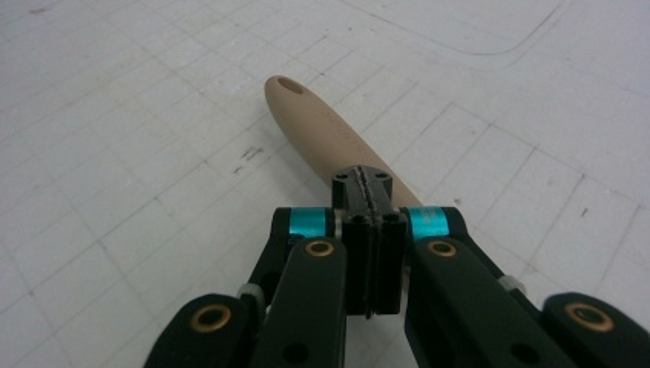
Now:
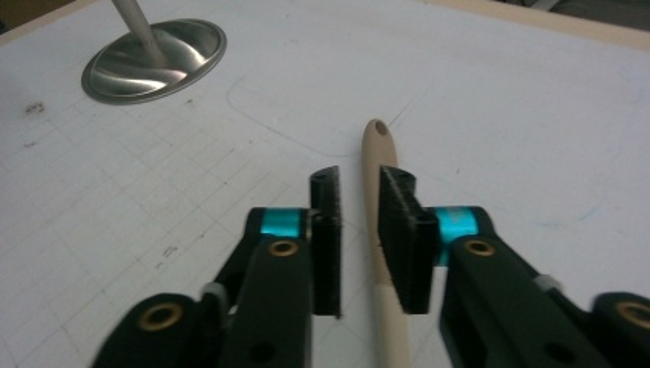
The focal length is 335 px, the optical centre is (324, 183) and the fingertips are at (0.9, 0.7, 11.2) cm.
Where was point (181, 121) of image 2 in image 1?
[248, 0]
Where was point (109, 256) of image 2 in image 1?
[162, 153]
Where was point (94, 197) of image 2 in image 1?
[133, 78]
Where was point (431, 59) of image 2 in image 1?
out of view
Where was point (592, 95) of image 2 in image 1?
out of view
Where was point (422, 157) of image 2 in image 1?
[598, 64]
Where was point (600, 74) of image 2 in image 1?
out of view
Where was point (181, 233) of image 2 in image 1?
[267, 131]
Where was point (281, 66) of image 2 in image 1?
out of view
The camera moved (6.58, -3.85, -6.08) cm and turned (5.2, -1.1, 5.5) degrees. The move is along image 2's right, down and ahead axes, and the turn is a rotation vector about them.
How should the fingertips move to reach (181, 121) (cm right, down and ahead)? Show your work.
Same point in image 1: (248, 0)
Lens distortion: small
Without the rotation = (248, 0) rotated by (-5.2, 1.1, -5.5) degrees = (243, 46)
Shift in y = 46 - 121 = -75 px
Pixels from centre = 46 - 183 = -137 px
Depth = (focal length × move down - pixels from centre × move ahead) / shift = (335 × (-3.85) - (-137) × (-6.08)) / (-75) = (-1289.75 - 832.96) / (-75) = -2122.71 / (-75) = 28.3 cm
Right of the camera = (x - centre x) × depth / focal length = (181 - 324) × 28.3 / 335 = -12.1 cm
Down from the camera = (y - centre y) × depth / focal length = (121 - 183) × 28.3 / 335 = -5.2 cm
Offset = (right, down, depth) - fingertips = (-12.1, -5.2, 28.3) - (0.9, 0.7, 11.2) = (-13.0, -5.9, 17.1) cm
Between the fingers? no
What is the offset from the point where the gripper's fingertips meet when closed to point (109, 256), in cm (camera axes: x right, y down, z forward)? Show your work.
Same point in image 1: (162, 153)
Lens distortion: small
Without the rotation = (162, 153) rotated by (-5.2, 1.1, -5.5) degrees = (170, 199)
Shift in x = 170 - 109 = 61 px
Pixels from centre = 170 - 324 = -154 px
Depth = (focal length × move right - pixels from centre × move ahead) / shift = (335 × 6.58 - (-154) × (-6.08)) / 61 = (2204.3 - 936.32) / 61 = 1267.98 / 61 = 20.8 cm
Right of the camera ≈ -13.6 cm
Down from the camera ≈ 4.6 cm
Offset = (right, down, depth) - fingertips = (-13.6, 4.6, 20.8) - (0.9, 0.7, 11.2) = (-14.5, 3.9, 9.6) cm
Between the fingers? no
